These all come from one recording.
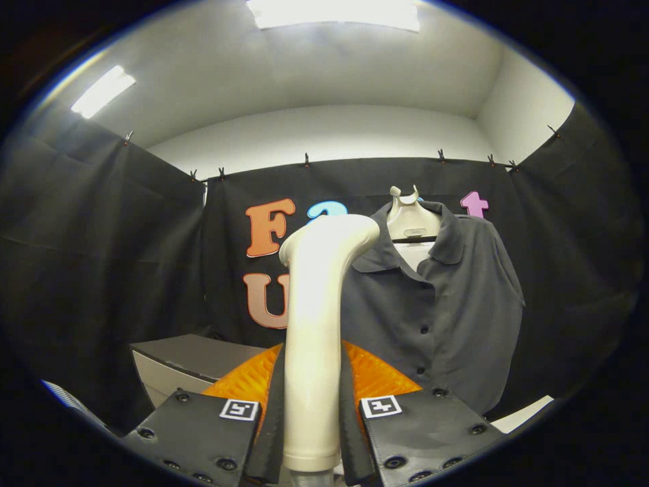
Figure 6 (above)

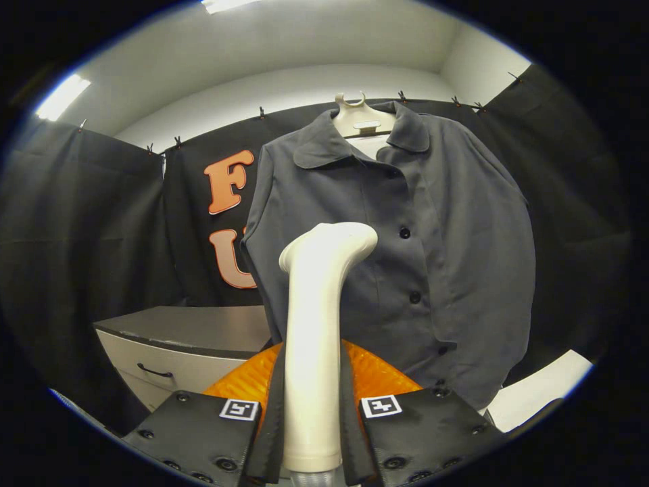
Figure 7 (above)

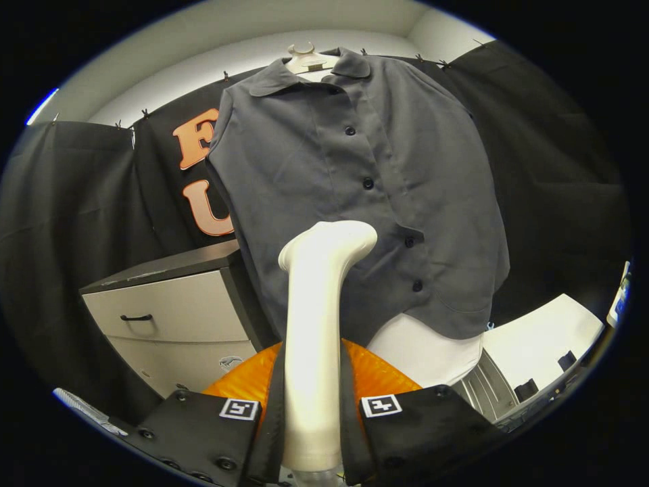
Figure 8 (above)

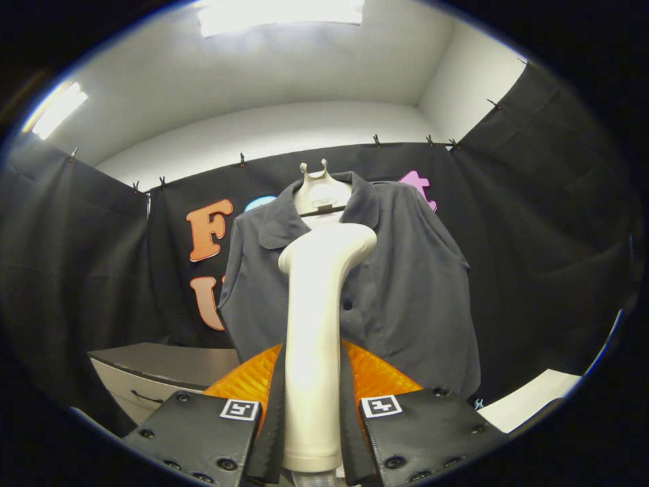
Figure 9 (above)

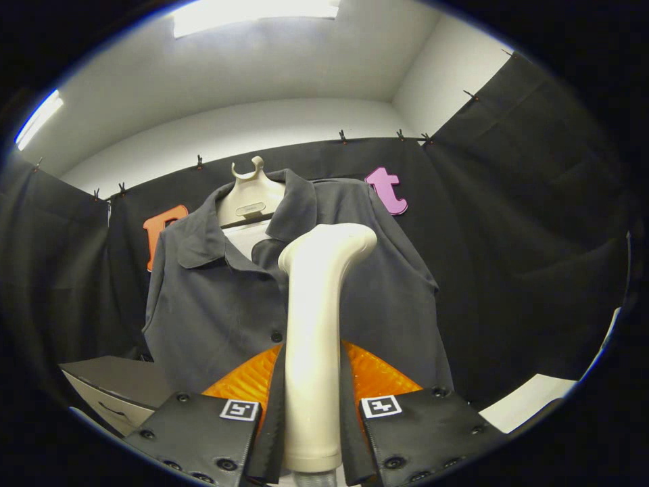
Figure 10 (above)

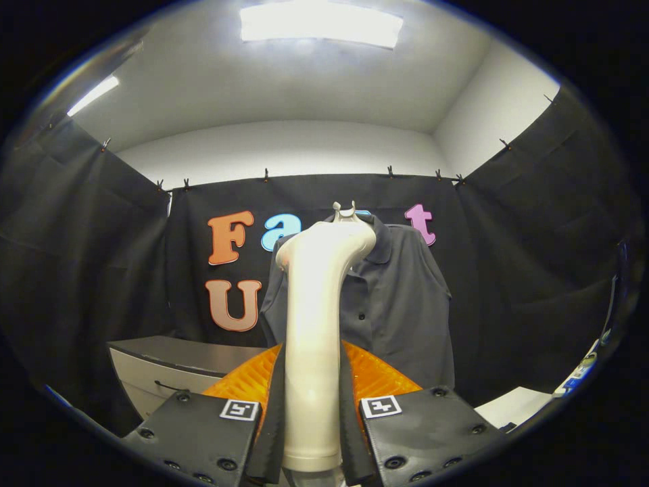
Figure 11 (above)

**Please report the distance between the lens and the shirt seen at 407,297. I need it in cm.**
Approx. 50.5 centimetres.

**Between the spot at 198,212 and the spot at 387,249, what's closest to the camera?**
The spot at 387,249.

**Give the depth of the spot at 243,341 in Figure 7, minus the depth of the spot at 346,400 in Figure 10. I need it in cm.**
26.0 centimetres.

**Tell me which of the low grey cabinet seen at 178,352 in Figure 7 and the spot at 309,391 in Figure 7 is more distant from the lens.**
The low grey cabinet seen at 178,352 in Figure 7.

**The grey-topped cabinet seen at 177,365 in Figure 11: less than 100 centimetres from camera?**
Yes.

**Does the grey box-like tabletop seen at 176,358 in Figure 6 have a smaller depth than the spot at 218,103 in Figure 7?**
Yes.

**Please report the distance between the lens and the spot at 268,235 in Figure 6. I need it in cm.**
Approx. 115.1 centimetres.

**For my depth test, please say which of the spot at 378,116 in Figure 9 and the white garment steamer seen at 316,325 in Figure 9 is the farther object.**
The spot at 378,116 in Figure 9.

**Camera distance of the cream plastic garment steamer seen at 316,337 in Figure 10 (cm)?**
Approx. 10.5 centimetres.

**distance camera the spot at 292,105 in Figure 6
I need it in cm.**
Approx. 216.1 centimetres.

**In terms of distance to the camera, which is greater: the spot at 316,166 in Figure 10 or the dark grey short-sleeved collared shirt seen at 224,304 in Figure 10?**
The spot at 316,166 in Figure 10.

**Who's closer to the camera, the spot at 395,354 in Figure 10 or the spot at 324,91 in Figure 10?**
The spot at 395,354 in Figure 10.

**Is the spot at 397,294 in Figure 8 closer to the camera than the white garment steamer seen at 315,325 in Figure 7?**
No.

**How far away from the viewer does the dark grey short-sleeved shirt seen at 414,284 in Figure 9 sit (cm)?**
Approx. 36.2 centimetres.

